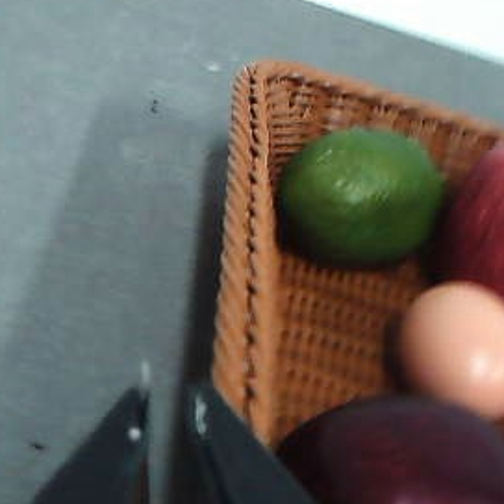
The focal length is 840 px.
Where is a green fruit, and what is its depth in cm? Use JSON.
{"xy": [362, 189], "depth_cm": 33.7}
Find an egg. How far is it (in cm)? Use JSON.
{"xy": [464, 347], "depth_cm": 28.9}
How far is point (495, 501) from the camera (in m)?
0.20
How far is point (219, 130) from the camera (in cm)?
47.2
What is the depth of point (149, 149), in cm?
43.0
